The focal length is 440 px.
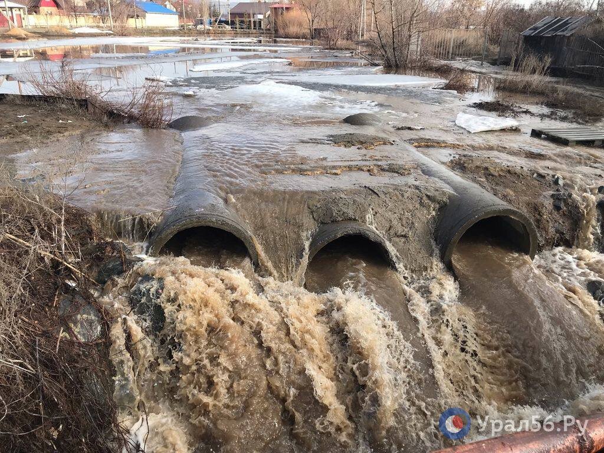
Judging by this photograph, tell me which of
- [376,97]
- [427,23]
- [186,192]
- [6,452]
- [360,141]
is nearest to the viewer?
[6,452]

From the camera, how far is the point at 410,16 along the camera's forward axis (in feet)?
68.1

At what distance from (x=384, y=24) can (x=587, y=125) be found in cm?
1574

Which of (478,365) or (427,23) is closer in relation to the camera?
(478,365)

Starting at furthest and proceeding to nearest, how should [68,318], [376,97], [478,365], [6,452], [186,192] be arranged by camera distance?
[376,97]
[186,192]
[478,365]
[68,318]
[6,452]

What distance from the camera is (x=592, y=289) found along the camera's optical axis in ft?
17.6

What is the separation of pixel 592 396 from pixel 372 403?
216 centimetres

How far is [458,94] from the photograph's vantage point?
15.3m

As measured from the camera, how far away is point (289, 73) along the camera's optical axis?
19.0 metres

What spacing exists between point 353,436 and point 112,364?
2.08 m

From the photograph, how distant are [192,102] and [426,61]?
48.5ft

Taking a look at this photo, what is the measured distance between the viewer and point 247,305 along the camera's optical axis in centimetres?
427

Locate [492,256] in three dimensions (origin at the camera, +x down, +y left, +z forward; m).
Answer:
(0.39, -2.45, 5.72)

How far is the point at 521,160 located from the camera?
25.7ft

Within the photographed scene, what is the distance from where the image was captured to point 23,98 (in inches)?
432

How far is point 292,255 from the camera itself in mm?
5180

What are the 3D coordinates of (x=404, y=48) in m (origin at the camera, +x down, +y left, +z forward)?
(-8.88, -5.11, 22.20)

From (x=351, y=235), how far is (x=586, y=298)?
2860 mm

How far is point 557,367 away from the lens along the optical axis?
14.4 feet

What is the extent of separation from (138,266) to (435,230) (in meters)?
3.56

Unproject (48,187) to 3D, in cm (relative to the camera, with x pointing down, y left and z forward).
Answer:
(-47, 304, 534)

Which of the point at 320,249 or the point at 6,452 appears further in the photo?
the point at 320,249

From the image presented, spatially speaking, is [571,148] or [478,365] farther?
[571,148]
